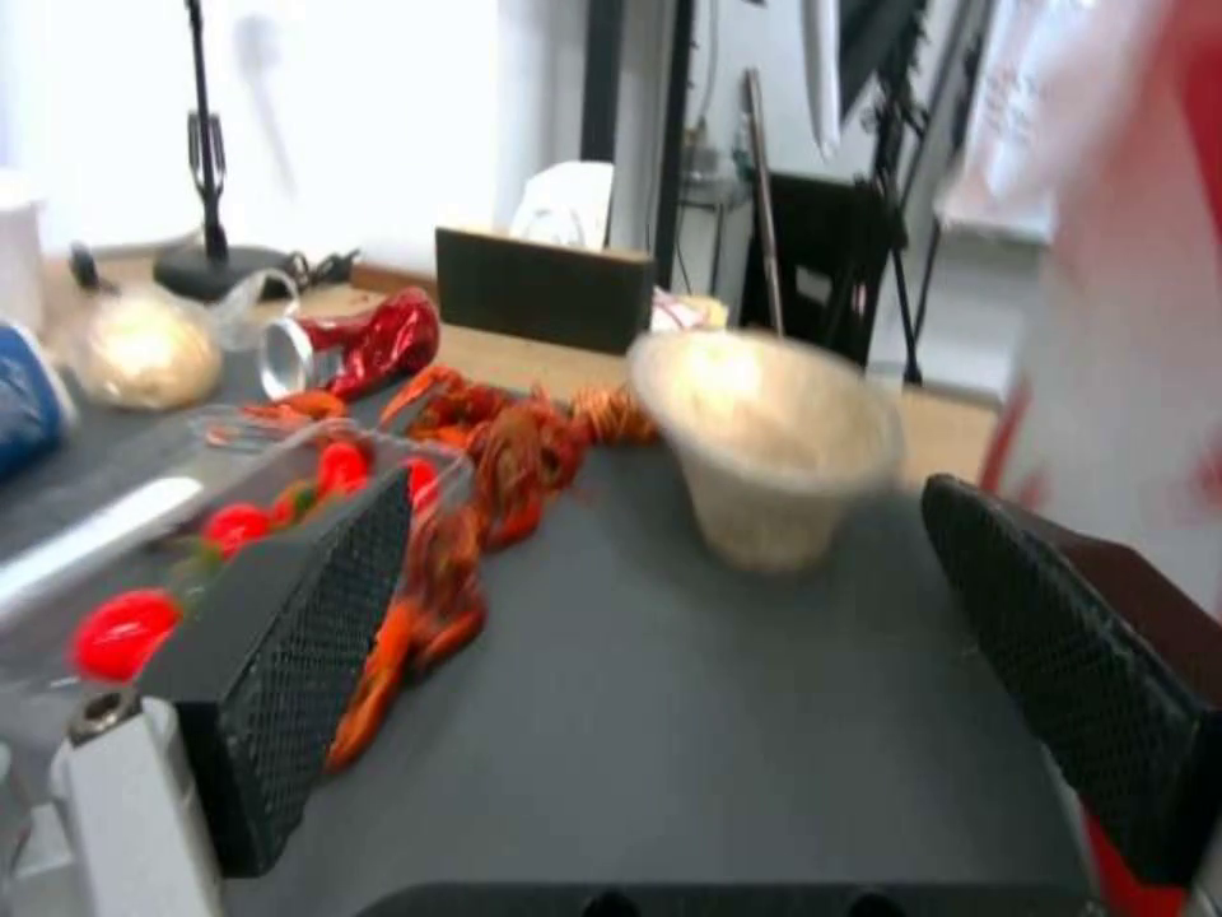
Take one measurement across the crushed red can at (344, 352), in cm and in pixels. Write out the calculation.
Real size ≈ 14.7 cm
Edge pixels: (260, 372), (439, 330)
Apparent size = √((439 - 260)² + (372 - 330)²) = 184 px
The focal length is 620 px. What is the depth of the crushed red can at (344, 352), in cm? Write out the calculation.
Depth = focal length · real size / apparent size = 620 · 14.7 / 184 = 49.5 cm
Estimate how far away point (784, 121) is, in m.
2.465
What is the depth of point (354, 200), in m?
0.837
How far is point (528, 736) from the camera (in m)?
0.239
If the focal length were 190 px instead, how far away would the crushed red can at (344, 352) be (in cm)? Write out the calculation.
Depth = focal length · real size / apparent size = 190 · 14.7 / 184 = 15.2 cm
